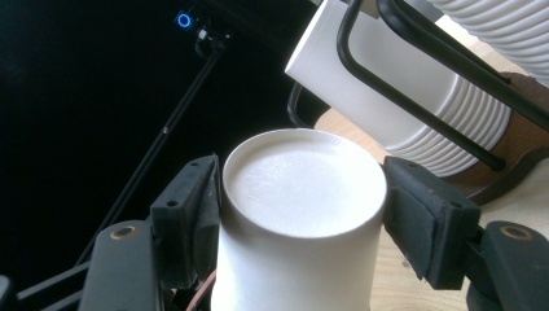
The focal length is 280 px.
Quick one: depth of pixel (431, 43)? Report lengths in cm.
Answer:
11.2 centimetres.
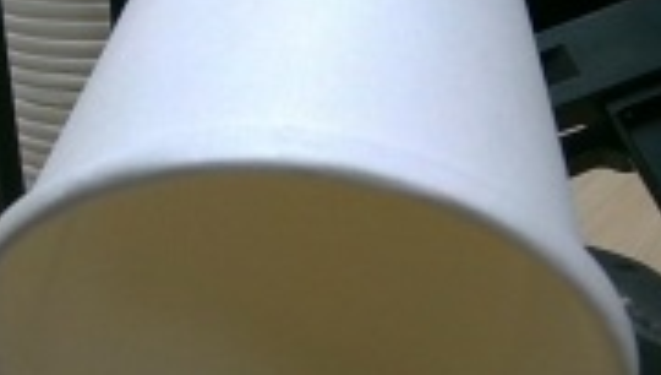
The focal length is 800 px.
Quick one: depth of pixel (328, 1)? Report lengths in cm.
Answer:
6.6 centimetres.
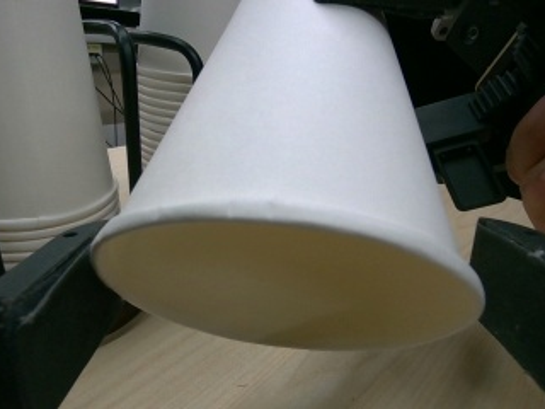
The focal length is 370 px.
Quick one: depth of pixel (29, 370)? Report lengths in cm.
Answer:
6.2 centimetres.
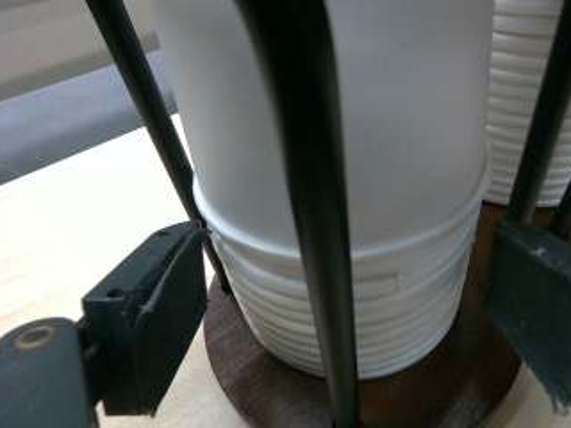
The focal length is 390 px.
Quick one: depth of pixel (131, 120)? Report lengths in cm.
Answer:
137.8 centimetres.
